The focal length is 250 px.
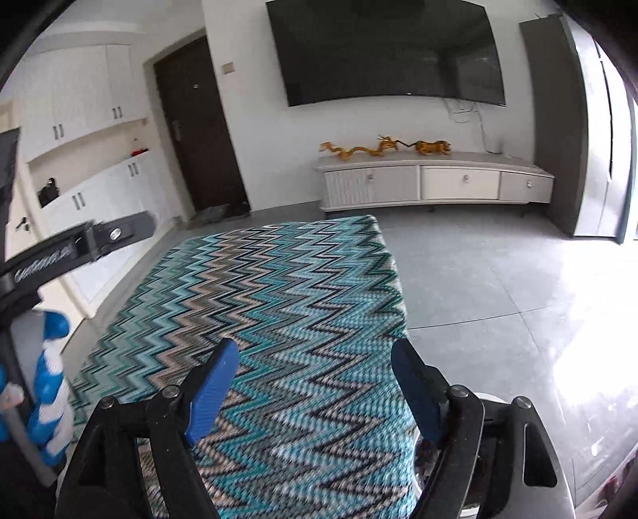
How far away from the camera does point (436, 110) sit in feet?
4.050

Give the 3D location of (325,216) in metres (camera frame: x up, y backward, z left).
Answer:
(0.388, -1.534, -0.067)

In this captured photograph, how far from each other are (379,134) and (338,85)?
1.422ft

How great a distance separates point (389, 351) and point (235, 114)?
181.2cm

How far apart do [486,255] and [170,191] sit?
2.832m

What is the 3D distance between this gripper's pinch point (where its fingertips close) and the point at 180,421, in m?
0.082

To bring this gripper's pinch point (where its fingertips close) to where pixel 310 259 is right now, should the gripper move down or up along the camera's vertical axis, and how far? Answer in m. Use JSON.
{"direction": "up", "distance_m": 0.069}

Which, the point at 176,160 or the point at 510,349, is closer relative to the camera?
the point at 510,349

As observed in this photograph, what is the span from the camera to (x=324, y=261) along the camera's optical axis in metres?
0.426

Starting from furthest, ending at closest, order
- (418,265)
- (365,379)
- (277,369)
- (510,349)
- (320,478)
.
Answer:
1. (418,265)
2. (510,349)
3. (277,369)
4. (365,379)
5. (320,478)

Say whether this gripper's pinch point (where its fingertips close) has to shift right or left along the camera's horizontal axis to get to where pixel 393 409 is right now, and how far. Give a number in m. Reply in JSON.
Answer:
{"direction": "right", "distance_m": 0.074}

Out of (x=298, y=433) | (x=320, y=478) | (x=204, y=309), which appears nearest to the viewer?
(x=320, y=478)

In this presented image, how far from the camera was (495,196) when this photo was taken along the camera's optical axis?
1270 mm

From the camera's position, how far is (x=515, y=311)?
762 millimetres

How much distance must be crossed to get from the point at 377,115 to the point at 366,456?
1713 mm

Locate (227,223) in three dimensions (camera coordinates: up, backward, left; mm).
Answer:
(478, -2022, 764)

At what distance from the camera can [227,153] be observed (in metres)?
2.095

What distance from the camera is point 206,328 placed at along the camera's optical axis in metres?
0.346

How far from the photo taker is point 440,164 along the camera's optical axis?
1.236 m

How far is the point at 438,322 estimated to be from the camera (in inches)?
32.70

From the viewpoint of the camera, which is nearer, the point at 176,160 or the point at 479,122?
the point at 479,122

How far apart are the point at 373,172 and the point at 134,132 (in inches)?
97.96

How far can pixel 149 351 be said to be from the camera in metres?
0.321

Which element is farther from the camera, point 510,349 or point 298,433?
point 510,349

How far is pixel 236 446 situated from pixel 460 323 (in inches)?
34.41

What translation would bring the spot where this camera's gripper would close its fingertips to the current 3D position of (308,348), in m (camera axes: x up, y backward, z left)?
(-0.048, -0.157, 0.010)

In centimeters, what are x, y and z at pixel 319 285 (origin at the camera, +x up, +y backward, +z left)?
(-1.2, -37.7, -0.6)
